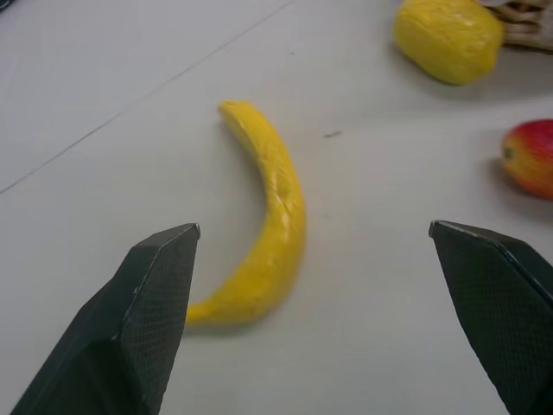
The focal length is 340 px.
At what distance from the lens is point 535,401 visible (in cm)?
6.1

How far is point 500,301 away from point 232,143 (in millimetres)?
182

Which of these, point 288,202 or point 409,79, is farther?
point 409,79

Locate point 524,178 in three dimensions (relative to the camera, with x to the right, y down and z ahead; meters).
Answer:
(0.132, -0.016, 0.178)

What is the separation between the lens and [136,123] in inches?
9.72

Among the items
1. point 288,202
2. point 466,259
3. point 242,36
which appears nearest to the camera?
point 466,259

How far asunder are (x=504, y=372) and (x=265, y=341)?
104mm

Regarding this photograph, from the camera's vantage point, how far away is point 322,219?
184mm

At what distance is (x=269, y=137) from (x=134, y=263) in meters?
0.14

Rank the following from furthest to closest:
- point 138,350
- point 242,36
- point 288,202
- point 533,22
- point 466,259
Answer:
point 242,36
point 533,22
point 288,202
point 466,259
point 138,350

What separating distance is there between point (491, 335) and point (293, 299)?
101 mm

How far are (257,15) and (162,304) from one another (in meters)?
0.29

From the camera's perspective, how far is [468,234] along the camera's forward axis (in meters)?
0.08

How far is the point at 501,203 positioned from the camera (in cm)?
18.2

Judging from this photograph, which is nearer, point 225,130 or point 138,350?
point 138,350

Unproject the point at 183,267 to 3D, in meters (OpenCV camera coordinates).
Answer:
(-0.024, 0.015, 0.087)

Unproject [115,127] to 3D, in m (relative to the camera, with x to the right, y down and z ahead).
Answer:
(-0.117, -0.060, 0.248)

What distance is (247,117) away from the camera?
21.1cm

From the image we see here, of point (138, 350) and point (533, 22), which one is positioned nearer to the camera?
point (138, 350)

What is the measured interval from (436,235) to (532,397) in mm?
46

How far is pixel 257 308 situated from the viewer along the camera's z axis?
155 mm

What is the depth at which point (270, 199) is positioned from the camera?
0.18 m

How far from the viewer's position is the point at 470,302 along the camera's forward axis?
0.08 meters
